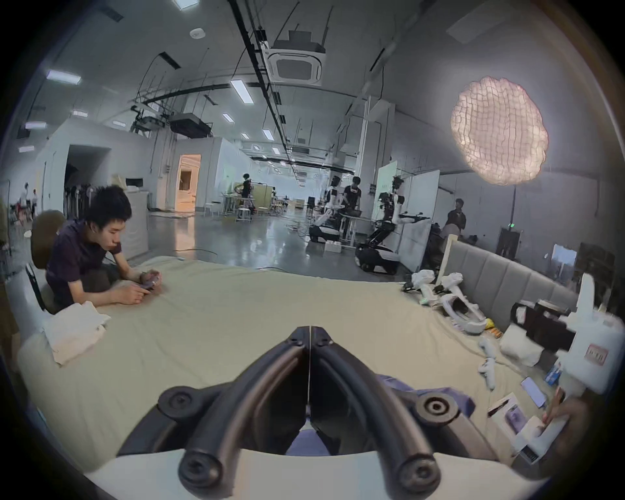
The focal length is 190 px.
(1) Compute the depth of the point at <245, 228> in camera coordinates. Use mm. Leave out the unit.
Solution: 4542
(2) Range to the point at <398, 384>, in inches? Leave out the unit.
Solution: 14.7
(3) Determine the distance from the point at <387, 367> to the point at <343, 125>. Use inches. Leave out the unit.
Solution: 297.9
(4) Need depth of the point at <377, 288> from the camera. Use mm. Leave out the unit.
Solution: 1018
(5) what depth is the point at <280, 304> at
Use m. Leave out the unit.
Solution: 0.716
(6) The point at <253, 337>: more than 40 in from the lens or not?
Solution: No.
